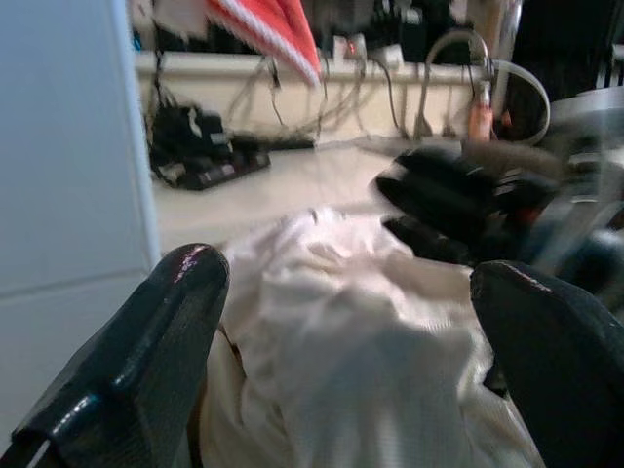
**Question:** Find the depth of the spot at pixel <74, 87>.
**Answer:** ~224 mm.

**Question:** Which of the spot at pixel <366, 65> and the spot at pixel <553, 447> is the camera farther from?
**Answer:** The spot at pixel <366, 65>.

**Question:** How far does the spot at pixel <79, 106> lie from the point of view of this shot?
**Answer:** ~228 mm.

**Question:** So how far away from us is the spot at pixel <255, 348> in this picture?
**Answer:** ~299 mm.

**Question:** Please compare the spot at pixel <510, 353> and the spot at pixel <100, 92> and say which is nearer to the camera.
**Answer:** The spot at pixel <510, 353>.

